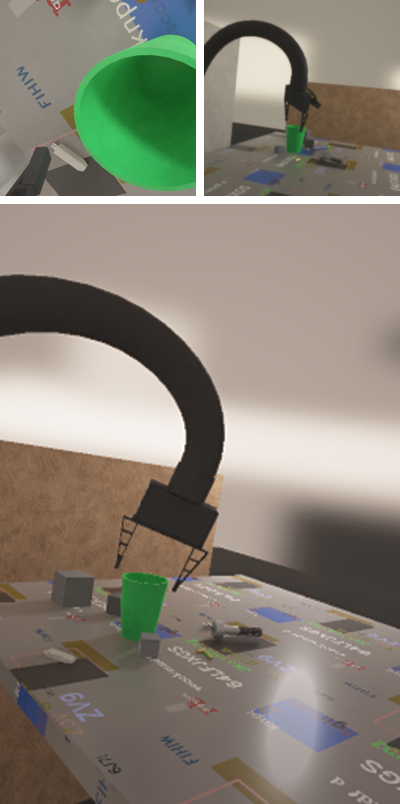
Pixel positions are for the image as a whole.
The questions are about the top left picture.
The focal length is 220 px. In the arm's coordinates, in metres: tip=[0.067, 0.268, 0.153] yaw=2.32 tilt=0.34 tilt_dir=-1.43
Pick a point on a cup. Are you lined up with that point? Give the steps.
Cup: pixel (158, 116)
Spot straight below the gripper: (166, 83)
Error right in the picture: about -0.002 m
Error up in the picture: about -0.015 m
Picture right, in the arm's axes = (cos(yaw), sin(yaw)) = (cos(2.32), sin(2.32)) = (-0.681, 0.732)
Picture up, in the arm's axes = (-sin(yaw), cos(yaw)) = (-0.732, -0.681)
Move = error right * picture right + error up * picture up = -0.002 * (-0.681, 0.732) + (-0.015) * (-0.732, -0.681) = (0.012, 0.009) m
New position = tip + move = (0.067, 0.268) + (0.012, 0.009) = (0.079, 0.277) m
Length of the move = sqrt(0.012^2 + 0.009^2) = 0.015 m
Lined up (within 0.02 m)? 0.015 < 0.02, so yes
